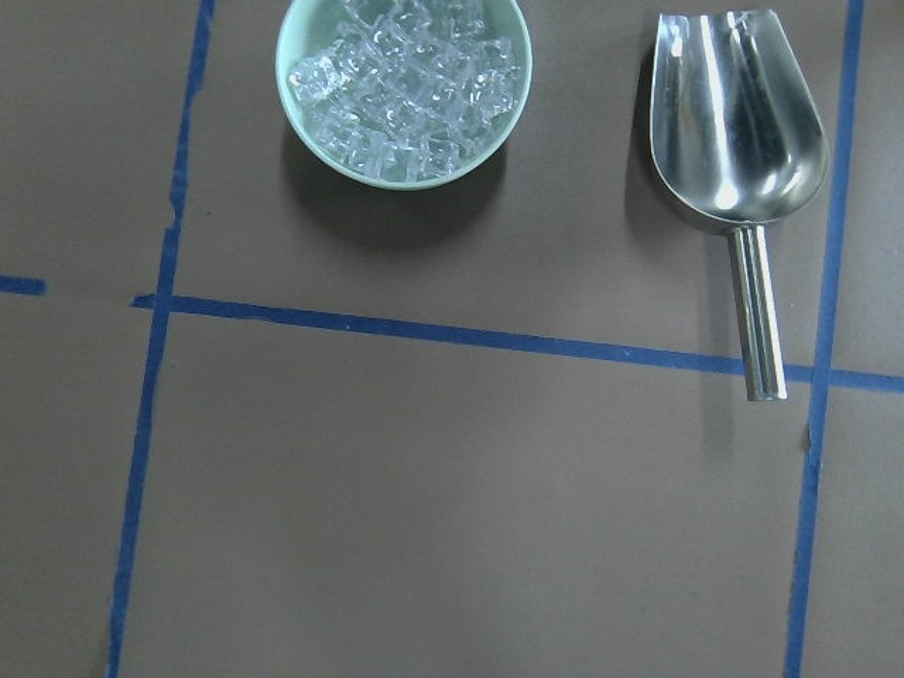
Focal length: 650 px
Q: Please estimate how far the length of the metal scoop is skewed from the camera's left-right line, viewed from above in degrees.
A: 83
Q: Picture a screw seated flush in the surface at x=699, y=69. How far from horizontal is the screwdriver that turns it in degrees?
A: 82
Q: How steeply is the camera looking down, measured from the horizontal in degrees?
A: 88
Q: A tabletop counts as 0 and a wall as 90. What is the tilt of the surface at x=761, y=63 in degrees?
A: 20
